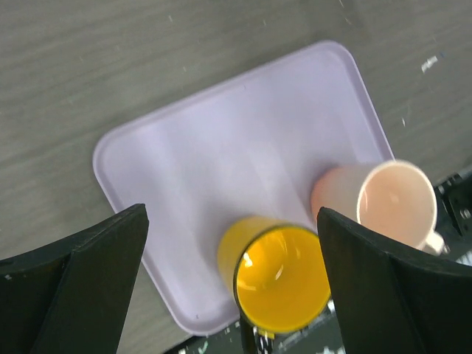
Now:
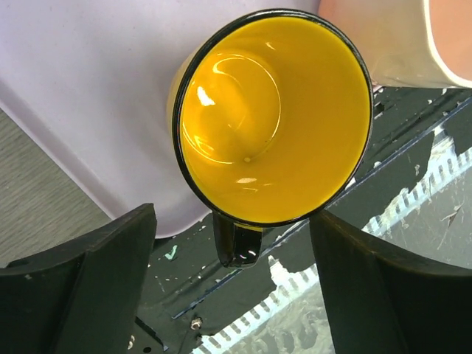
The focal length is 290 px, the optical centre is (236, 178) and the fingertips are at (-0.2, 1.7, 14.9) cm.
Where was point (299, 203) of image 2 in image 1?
[294, 318]
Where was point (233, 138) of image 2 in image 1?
[257, 273]
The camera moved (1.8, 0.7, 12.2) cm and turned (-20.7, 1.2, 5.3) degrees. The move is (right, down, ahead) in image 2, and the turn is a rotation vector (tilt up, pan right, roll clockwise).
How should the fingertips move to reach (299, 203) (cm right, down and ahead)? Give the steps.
Match in image 1: (294, 318)
Lens distortion: small, but there's too little parallax to triangulate reliably
Depth by eye: about 14.3 cm
Right of the camera = (x - centre x) * depth / focal length = (299 - 236) * 14.3 / 290 = 3.1 cm
Down from the camera = (y - centre y) * depth / focal length = (203 - 178) * 14.3 / 290 = 1.2 cm
From the fingertips = (right, down, depth) - fingertips = (3.1, 1.2, 14.3) - (-0.2, 1.7, 14.9) = (3.3, -0.5, -0.6) cm
Between the fingers? maybe
